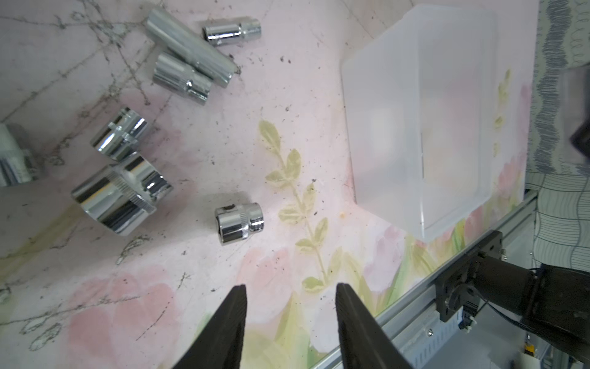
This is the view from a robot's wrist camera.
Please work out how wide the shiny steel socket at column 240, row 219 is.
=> Probably around 1.2 in.
